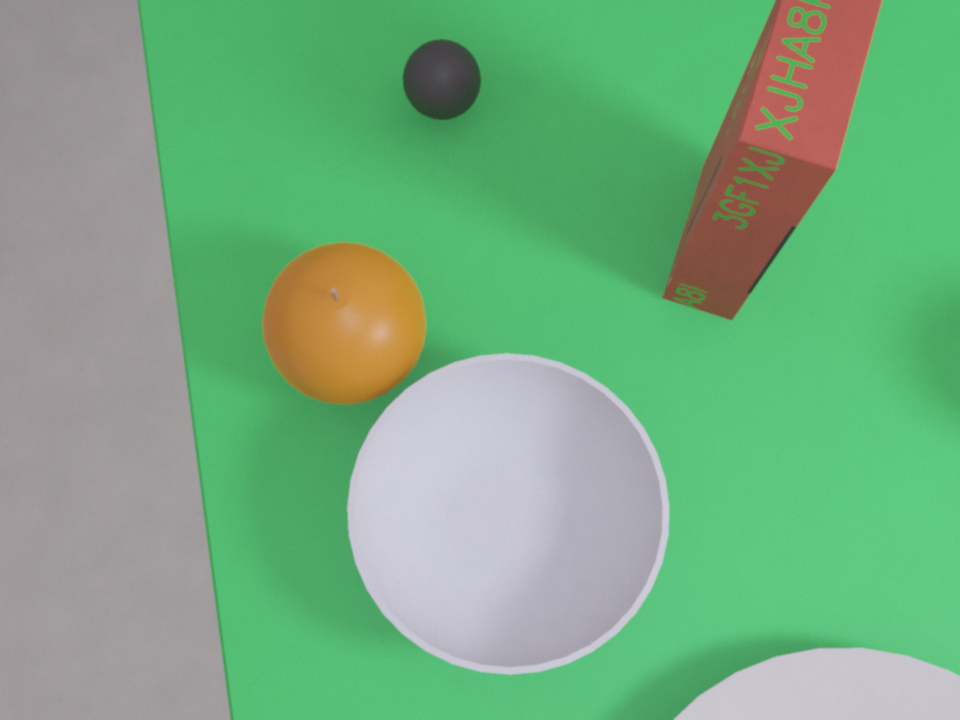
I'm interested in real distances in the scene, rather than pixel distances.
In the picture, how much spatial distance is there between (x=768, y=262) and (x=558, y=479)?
0.489 feet

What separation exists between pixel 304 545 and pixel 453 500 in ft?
0.26

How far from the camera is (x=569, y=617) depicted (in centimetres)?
53.6

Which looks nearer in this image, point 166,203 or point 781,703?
point 781,703

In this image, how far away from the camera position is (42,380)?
134.9 centimetres

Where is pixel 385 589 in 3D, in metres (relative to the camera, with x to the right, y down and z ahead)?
(-0.044, 0.106, 0.523)

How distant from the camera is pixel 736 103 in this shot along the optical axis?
0.51 m

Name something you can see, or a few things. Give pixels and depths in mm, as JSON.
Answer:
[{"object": "ball", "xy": [441, 79], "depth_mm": 593}]

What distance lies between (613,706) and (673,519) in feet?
0.32

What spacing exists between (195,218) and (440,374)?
0.18 m

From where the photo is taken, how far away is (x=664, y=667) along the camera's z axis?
54.7cm

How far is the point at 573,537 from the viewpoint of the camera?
56.0 cm

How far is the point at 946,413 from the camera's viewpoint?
23.01 inches

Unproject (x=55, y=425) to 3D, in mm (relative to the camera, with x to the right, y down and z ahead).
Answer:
(-503, 78, 1333)

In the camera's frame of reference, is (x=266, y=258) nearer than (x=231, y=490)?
No

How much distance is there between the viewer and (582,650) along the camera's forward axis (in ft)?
1.65

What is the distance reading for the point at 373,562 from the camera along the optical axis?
52.7cm

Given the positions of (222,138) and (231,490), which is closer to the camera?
(231,490)
